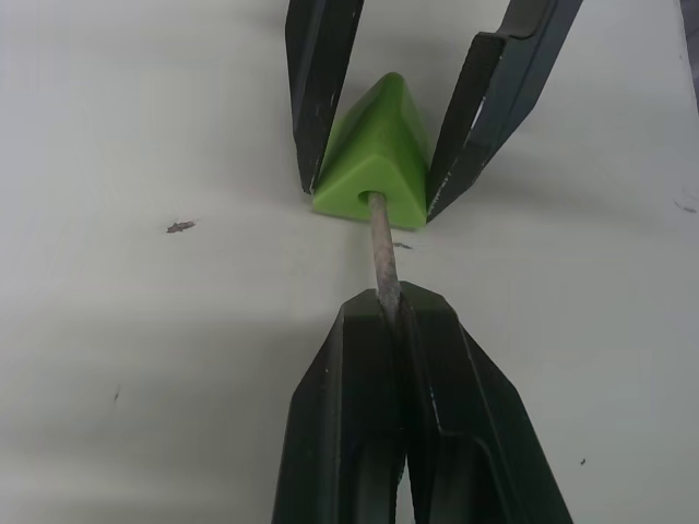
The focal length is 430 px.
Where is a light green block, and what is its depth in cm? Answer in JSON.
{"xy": [377, 152], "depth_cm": 10.7}
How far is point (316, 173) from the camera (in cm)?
11.4
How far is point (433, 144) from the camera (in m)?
0.136
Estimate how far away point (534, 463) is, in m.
0.056
